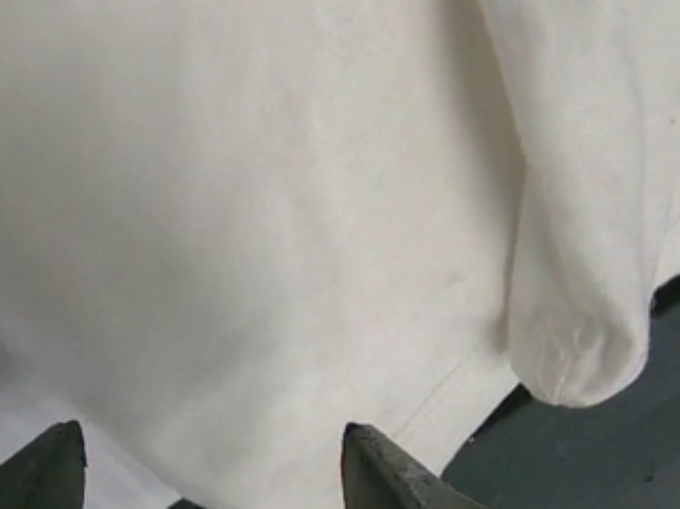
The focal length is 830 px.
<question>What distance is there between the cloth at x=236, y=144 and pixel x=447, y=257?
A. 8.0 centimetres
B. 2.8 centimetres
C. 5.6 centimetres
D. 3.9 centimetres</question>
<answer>C</answer>
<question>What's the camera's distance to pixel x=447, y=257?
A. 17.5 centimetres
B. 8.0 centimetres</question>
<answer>A</answer>
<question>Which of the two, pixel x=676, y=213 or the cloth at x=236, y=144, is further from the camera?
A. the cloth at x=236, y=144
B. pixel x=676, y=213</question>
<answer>B</answer>
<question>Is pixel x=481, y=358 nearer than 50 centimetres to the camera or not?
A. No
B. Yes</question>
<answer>B</answer>
